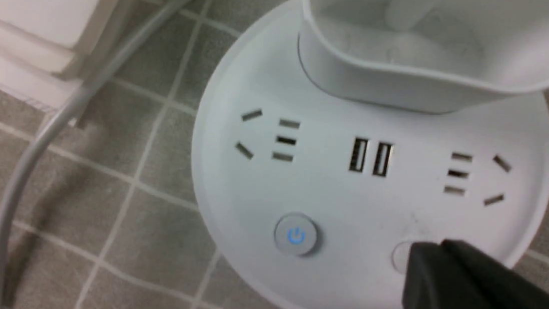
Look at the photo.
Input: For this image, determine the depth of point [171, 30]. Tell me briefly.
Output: Looks like 19.5 cm.
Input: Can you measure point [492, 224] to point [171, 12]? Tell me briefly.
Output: approx 15.1 cm
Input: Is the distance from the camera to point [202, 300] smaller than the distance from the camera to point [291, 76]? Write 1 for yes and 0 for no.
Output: 0
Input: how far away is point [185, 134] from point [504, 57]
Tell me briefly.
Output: Approximately 12.5 cm.
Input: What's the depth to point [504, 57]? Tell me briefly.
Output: 15.1 cm or so.
